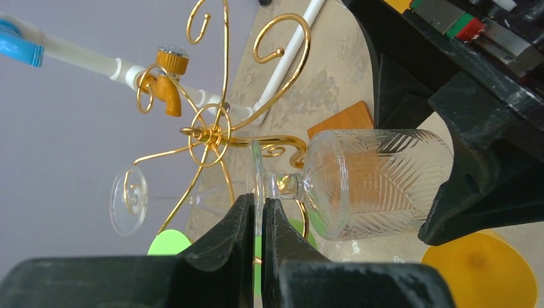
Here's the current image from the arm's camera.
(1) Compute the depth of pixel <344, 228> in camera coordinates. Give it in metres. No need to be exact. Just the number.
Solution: 0.14
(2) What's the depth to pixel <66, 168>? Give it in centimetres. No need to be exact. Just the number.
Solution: 53
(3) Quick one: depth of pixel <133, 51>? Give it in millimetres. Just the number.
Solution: 552
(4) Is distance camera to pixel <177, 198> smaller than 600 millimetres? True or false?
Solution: false
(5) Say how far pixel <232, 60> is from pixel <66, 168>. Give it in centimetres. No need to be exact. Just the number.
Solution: 44
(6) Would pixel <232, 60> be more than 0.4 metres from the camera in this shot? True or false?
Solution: true
